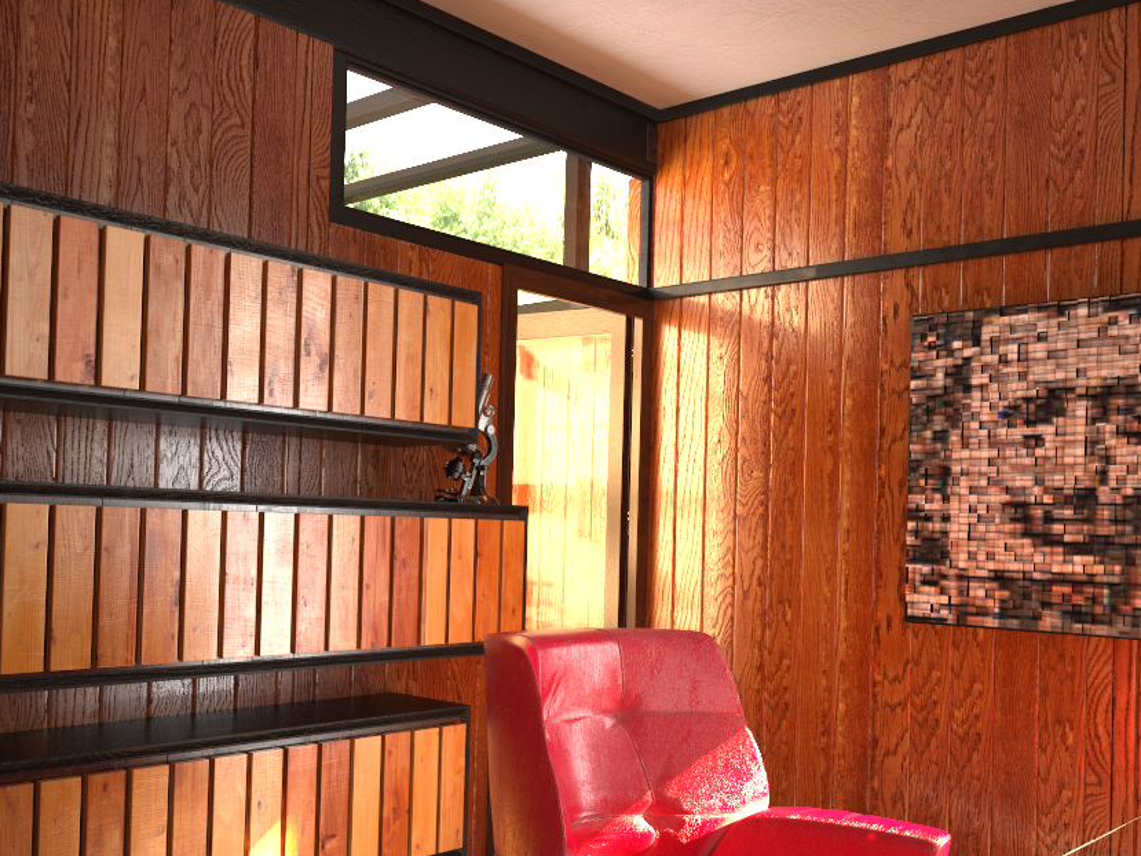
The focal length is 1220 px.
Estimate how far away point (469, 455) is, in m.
3.17
